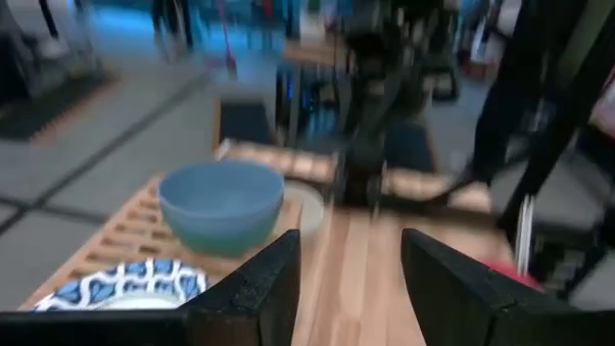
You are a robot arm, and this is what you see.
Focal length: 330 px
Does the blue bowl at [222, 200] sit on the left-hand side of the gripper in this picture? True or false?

True

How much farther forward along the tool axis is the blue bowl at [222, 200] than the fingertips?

About 310mm

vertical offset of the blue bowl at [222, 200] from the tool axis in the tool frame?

Down: 112mm

